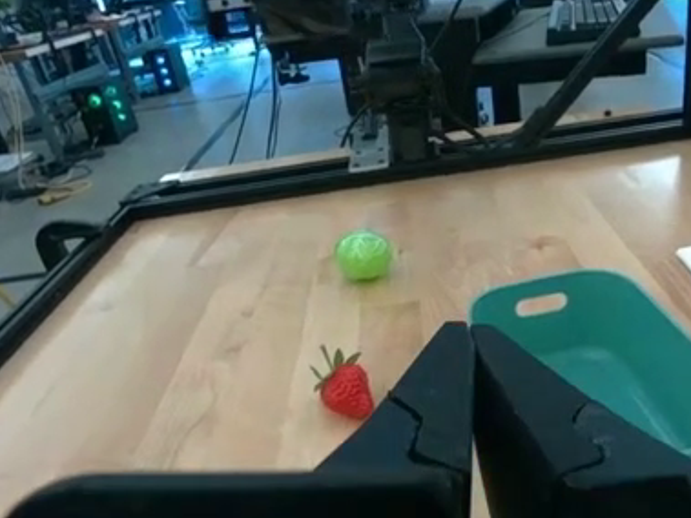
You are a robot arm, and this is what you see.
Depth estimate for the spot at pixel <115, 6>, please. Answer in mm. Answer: The spot at pixel <115, 6> sits about 4866 millimetres away.
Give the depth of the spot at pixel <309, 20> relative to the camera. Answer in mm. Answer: I'd say 437 millimetres.
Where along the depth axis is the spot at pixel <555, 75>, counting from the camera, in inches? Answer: Approximately 39.6 inches.
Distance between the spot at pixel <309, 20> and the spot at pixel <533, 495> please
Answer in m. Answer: Looks like 0.425 metres.
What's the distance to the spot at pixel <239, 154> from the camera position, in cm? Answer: 349.6 centimetres, roughly.
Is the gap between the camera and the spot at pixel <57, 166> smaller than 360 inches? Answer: yes
